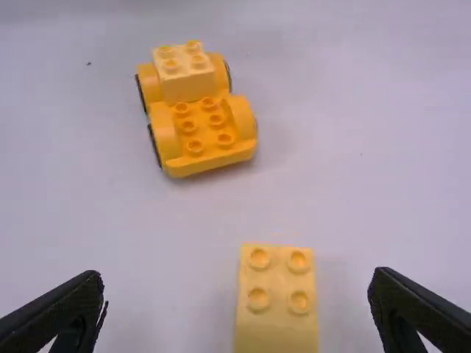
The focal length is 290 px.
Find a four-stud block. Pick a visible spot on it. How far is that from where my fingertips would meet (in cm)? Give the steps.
Where the fingertips would meet: at (238, 285), depth ~ 9.5 cm
Four-stud block: at (277, 309), depth ~ 10.9 cm
Ahead = object depth - fingertip depth = 10.9 - 9.5 = 1.4 cm
Right of the fingertips ~ 1.5 cm
Down from the fingertips ~ 1.4 cm
Straight-line distance = sqrt(ahead**2 + right**2 + down**2) = sqrt(1.4**2 + 1.5**2 + 1.4**2) = 2.5 cm
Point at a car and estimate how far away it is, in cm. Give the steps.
Pixel: (210, 136)
Edges: (148, 118), (234, 95)
Apparent size = sqrt((234 - 148)**2 + (118 - 95)**2) = 89 px
Actual size ~ 5.2 cm
Distance from the camera = focal length * actual size / apparent size = 290 * 5.2 / 89 = 16.9 cm
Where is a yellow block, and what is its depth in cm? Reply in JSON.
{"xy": [183, 71], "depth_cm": 17.0}
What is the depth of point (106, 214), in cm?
15.7
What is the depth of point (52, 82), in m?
0.22
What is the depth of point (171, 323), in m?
0.13
